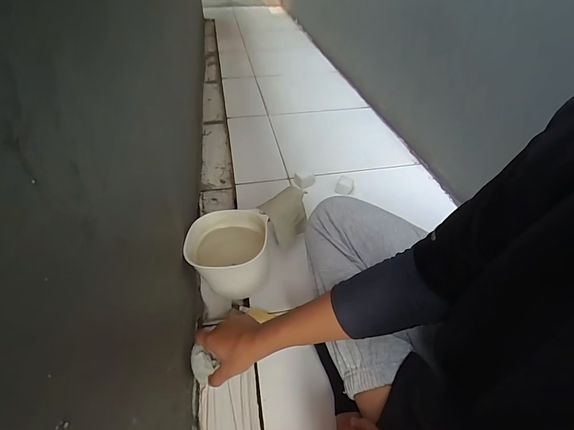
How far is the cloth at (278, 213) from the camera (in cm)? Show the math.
Edge pixels: (261, 203), (290, 246)
Actual size ≈ 10.6 cm
Size in pixels = √((290 - 261)² + (246 - 203)²) = 52 px
Focal length ≈ 320 px
Distance from the camera = focal length × actual size / size in pixels = 320 × 10.6 / 52 = 65.2 cm
